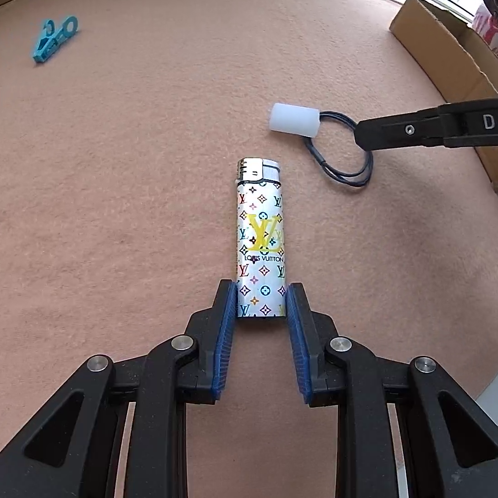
(1) The location of the light blue clip near 52,39: how do I move the patterned white lighter near 260,240 there, using the camera's left/right, up/down and forward/back? Measure in millimeters.
Solution: 180mm left, then 163mm up, then 29mm forward
(2) Is the patterned white lighter narrow enough for the jaws at an opening of 45mm?
Solution: yes
